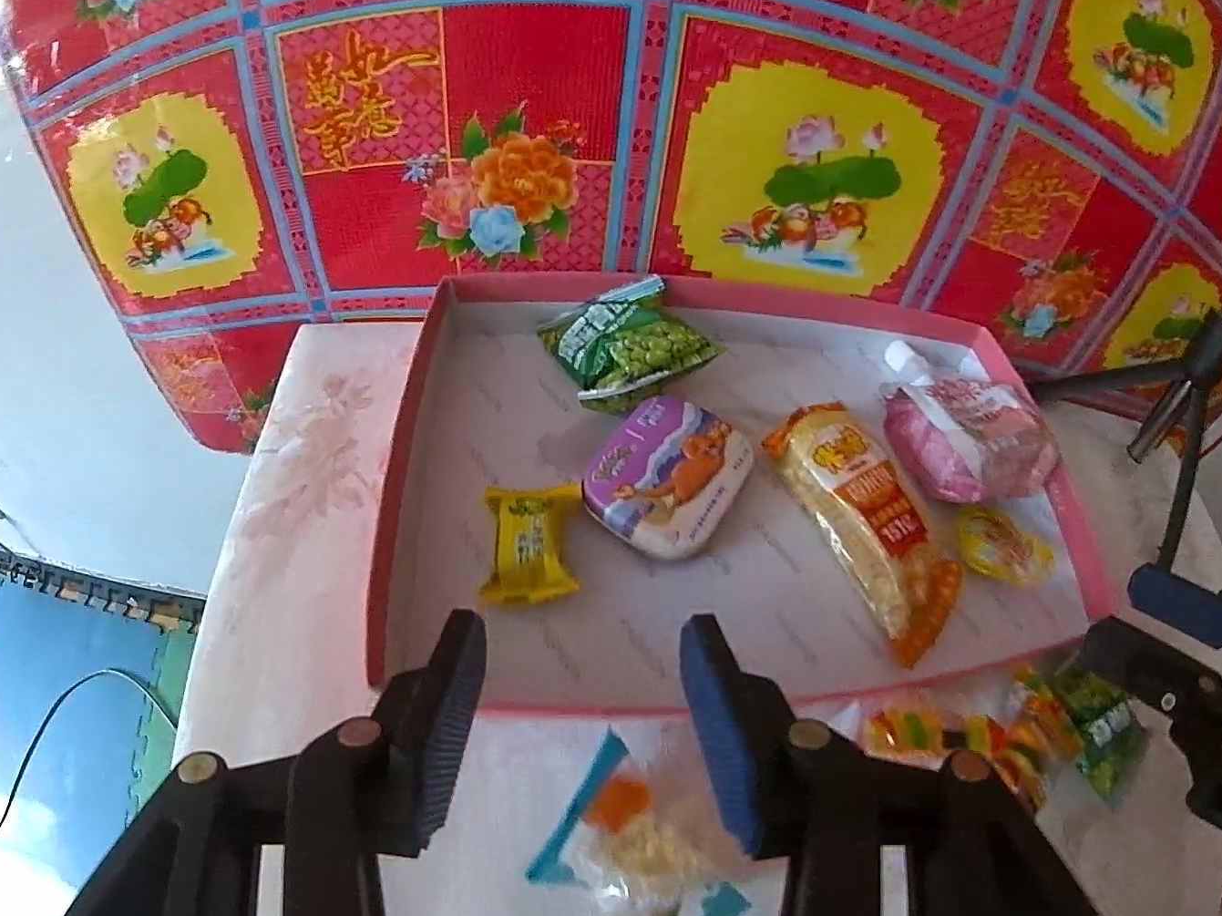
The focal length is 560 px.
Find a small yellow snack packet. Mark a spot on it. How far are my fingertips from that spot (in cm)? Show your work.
Where the fingertips would meet: pixel (578, 627), depth ≈ 13.1 cm
Small yellow snack packet: pixel (528, 574), depth ≈ 16.7 cm
Ahead = object depth − fingertip depth = 16.7 − 13.1 = 3.6 cm
Right of the fingertips ≈ -1.5 cm
Down from the fingertips ≈ -0.7 cm
Total distance = √(ahead² + right² + down²) = √(3.6² + (-1.5)² + (-0.7)²) = 4.0 cm
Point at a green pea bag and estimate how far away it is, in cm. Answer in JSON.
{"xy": [613, 344], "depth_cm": 20.7}
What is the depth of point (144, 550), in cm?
50.5
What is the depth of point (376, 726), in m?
0.077
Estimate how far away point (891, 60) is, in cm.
13.7
